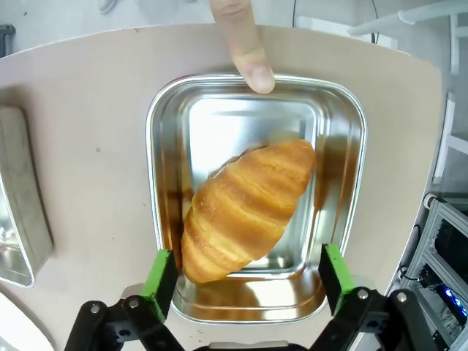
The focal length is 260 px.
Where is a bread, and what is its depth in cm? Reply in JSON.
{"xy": [241, 211], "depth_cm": 16.8}
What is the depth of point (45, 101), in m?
0.182
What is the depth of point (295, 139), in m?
0.176
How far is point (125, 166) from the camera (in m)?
0.203
